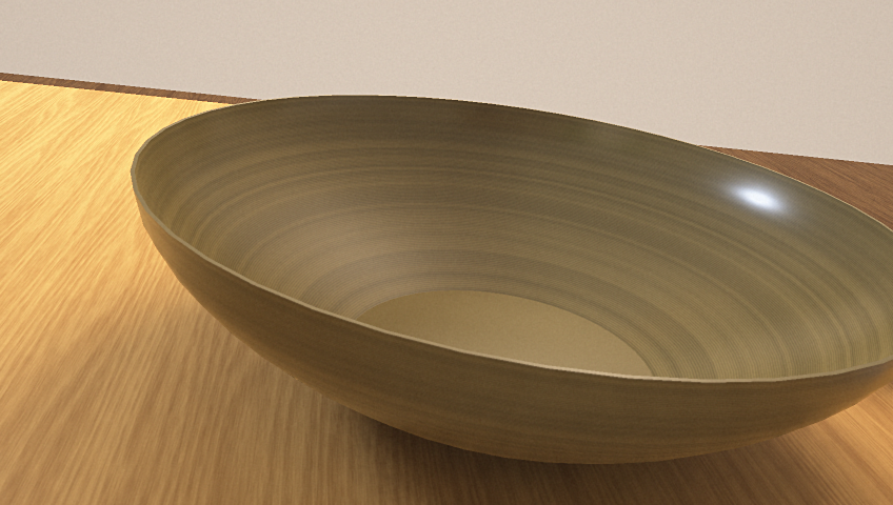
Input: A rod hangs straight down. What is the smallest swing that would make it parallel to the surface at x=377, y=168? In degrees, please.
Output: 44
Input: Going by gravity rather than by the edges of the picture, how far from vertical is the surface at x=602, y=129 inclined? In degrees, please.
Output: 13
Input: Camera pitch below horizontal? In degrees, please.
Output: 22
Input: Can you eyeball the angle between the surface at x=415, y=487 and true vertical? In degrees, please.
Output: 90
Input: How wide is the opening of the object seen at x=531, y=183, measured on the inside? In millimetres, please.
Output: 232
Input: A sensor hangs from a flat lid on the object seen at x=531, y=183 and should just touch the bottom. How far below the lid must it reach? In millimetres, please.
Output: 63
